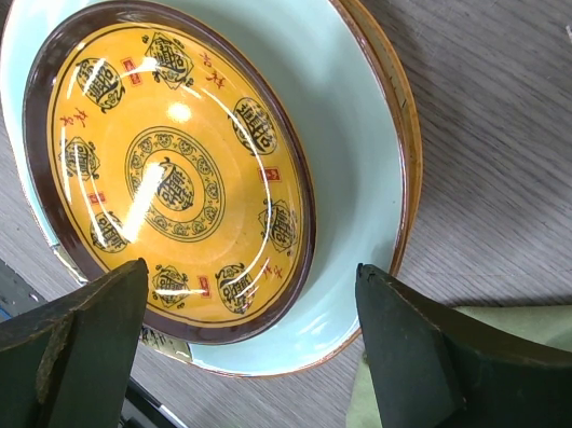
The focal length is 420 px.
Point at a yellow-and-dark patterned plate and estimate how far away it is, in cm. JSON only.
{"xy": [166, 160], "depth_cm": 18.5}
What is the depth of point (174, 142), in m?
0.18
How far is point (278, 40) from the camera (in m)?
0.13
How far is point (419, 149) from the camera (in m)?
0.14
